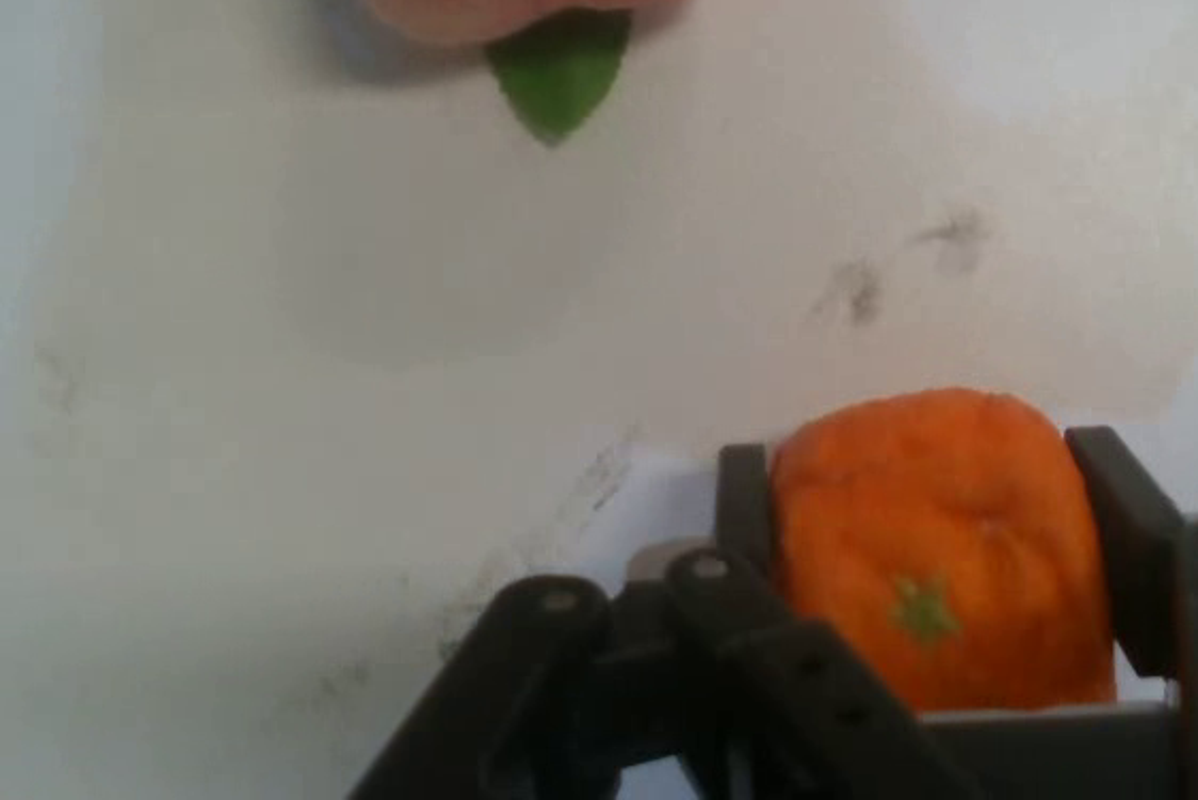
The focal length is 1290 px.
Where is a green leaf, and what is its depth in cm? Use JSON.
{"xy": [559, 75], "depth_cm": 22.7}
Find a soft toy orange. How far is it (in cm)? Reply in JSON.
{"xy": [939, 555], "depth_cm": 15.5}
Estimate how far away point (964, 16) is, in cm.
22.6
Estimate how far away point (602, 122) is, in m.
0.226
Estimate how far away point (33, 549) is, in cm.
22.4
